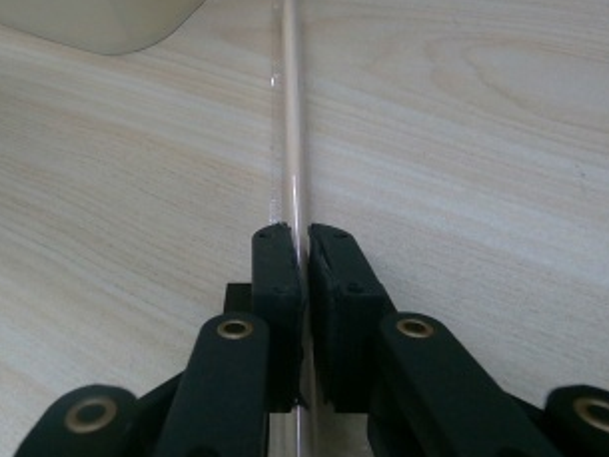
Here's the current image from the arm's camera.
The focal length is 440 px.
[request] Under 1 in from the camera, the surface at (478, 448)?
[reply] no
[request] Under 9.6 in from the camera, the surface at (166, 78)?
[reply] yes
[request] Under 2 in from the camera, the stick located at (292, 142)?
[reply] no
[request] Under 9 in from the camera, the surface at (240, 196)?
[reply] yes
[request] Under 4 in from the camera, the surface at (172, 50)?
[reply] no
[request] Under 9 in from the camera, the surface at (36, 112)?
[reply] yes
